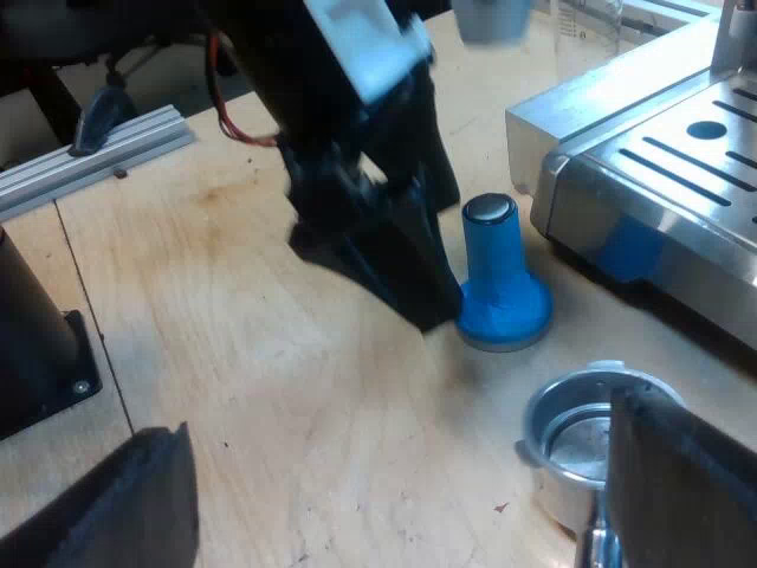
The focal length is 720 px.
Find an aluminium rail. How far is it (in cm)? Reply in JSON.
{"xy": [142, 139], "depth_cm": 57.2}
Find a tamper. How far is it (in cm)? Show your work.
Position in the image: (503, 278)
Endpoints: (503, 351), (510, 196)
Size in the image = sqrt((510 - 503)^2 + (351 - 196)^2) = 155 px
True size ≈ 7.5 cm
Distance from the camera = focal length * true size / size in the image = 720 * 7.5 / 155 = 34.8 cm
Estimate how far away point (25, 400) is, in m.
0.373
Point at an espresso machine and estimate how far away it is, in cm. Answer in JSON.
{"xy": [662, 166], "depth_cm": 34.6}
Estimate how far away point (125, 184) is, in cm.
55.9
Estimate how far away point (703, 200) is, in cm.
32.1
